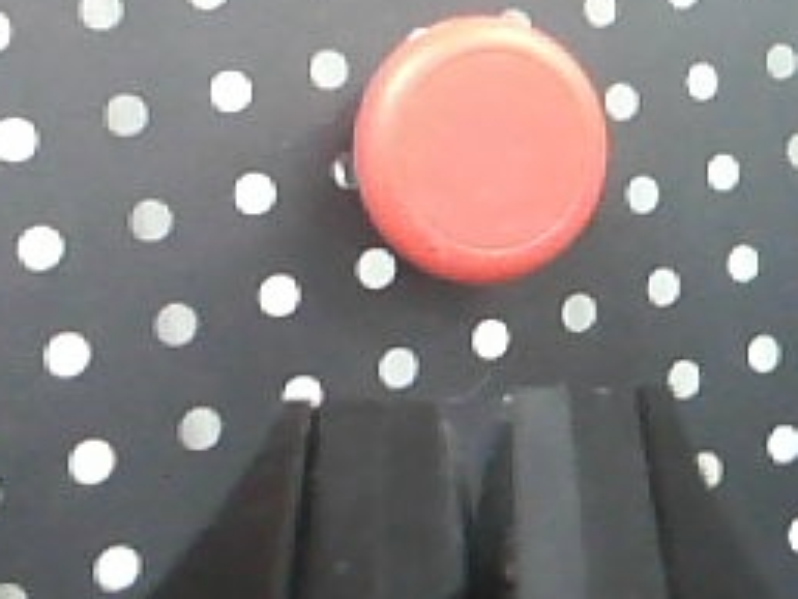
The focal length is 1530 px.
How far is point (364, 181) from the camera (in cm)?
21.8
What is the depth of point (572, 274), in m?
0.24
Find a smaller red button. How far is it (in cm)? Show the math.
Position in the image: (482, 156)
Edges: (385, 55), (572, 241)
Apparent size = sqrt((572 - 385)**2 + (241 - 55)**2) = 264 px
Physical size ~ 3.9 cm
Depth = focal length * physical size / apparent size = 1530 * 3.9 / 264 = 22.6 cm
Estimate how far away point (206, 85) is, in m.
0.23
